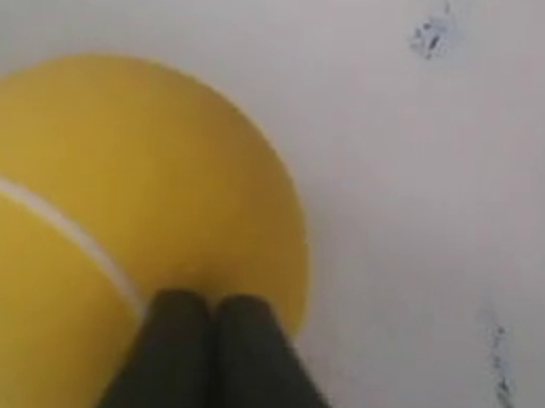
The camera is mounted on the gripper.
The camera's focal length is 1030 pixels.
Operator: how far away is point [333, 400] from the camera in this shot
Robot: 0.191 m
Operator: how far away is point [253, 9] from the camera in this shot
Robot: 0.194 m
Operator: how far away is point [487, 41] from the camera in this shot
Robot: 0.208 m
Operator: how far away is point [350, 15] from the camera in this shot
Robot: 0.200 m
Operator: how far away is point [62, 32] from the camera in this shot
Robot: 0.183 m
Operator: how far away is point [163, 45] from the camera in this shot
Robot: 0.188 m
